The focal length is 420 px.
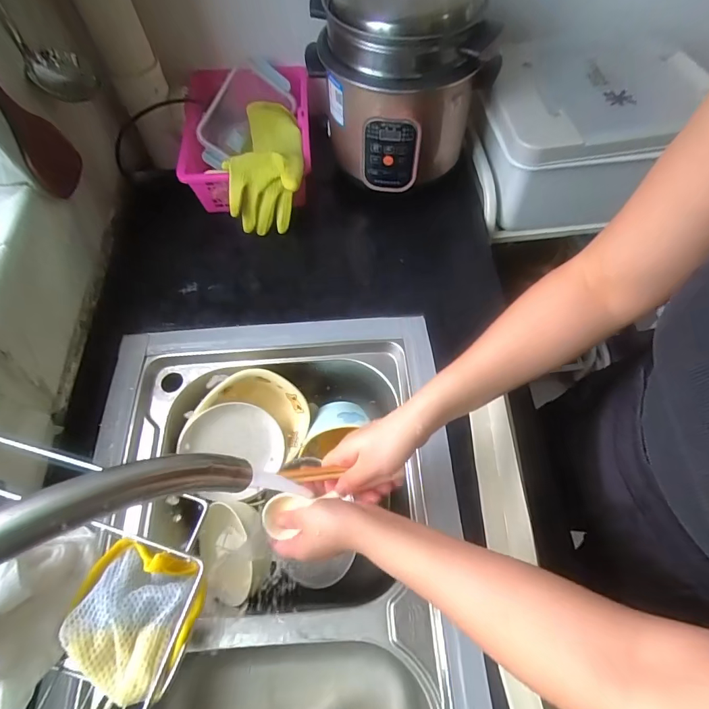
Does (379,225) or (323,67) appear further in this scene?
(379,225)

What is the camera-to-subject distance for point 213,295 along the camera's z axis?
2.097 ft

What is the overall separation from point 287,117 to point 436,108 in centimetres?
25.5

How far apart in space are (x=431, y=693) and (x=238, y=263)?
0.608 metres

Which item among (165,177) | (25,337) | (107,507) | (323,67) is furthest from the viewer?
(165,177)

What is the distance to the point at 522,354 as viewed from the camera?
1.243 feet

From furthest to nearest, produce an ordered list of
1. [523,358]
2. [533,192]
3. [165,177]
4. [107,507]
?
1. [165,177]
2. [533,192]
3. [523,358]
4. [107,507]

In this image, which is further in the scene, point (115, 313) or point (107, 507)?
point (115, 313)

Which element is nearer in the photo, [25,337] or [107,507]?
[107,507]

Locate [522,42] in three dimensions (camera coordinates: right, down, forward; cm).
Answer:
(27.4, -50.6, 68.2)

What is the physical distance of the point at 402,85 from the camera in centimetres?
53.6

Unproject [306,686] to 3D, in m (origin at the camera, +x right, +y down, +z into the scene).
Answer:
(-0.066, 0.464, 0.586)

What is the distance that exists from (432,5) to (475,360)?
0.443 meters

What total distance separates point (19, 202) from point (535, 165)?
66.7 cm

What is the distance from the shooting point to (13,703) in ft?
0.756

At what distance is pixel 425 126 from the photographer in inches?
24.26

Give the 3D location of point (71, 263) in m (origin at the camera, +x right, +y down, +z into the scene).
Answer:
(-0.396, -0.128, 0.587)

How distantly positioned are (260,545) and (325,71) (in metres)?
0.624

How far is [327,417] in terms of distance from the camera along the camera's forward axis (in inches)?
24.75

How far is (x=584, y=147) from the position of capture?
0.576 meters

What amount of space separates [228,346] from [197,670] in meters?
0.429

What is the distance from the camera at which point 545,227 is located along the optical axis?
2.389ft

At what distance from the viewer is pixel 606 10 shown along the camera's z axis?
758 mm
